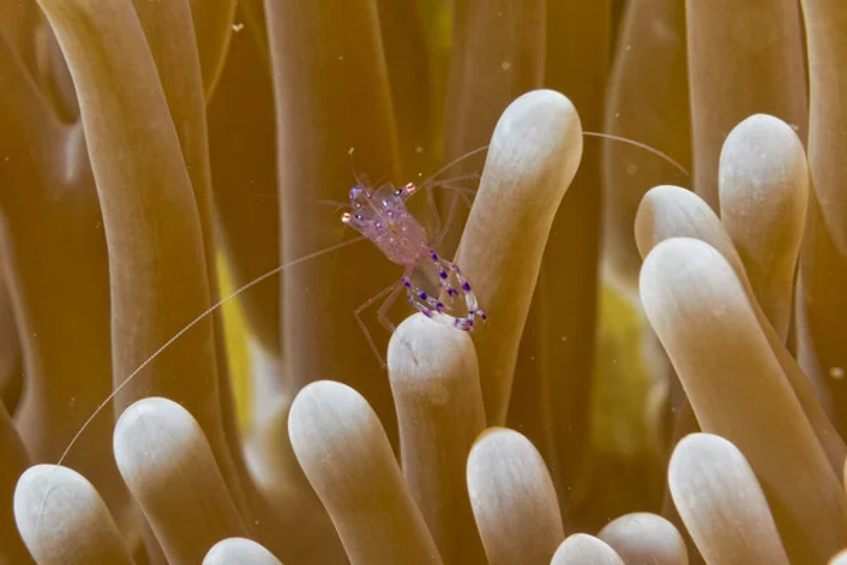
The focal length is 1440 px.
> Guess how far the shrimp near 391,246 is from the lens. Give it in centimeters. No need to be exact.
14 centimeters from the camera.
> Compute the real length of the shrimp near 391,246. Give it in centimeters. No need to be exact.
6 centimeters or so.
